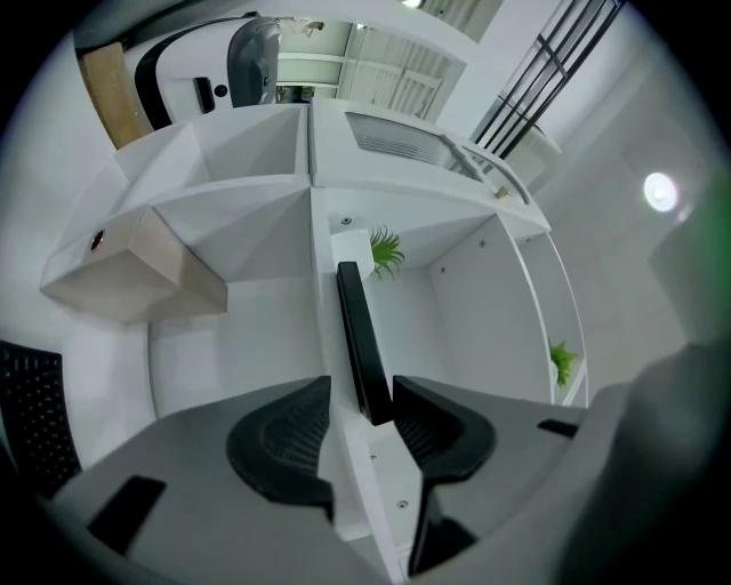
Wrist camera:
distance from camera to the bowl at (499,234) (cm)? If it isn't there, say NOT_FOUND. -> NOT_FOUND
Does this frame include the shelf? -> Yes
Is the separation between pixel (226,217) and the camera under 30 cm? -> Yes
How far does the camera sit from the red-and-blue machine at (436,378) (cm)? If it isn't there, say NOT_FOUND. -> NOT_FOUND
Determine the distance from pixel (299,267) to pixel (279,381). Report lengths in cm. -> 24.4 cm
